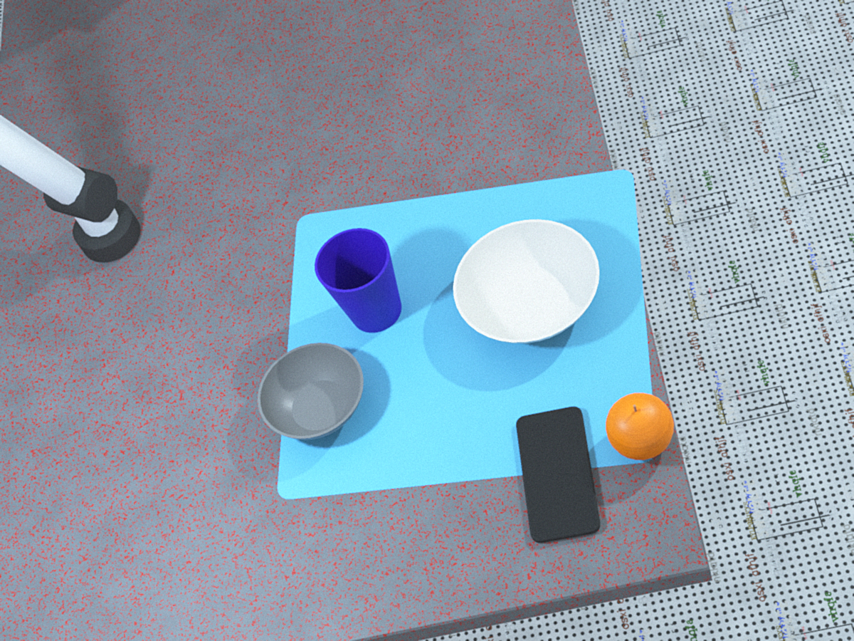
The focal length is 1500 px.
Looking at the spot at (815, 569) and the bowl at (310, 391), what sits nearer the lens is the bowl at (310, 391).
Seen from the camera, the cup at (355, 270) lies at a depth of 1.63 m.
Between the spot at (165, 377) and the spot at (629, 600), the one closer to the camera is the spot at (165, 377).
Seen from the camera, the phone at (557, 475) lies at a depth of 1.48 m.
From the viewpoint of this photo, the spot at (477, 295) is 1.61 m away.
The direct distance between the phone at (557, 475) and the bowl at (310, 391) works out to 0.30 m.
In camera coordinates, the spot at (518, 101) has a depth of 1.77 m.
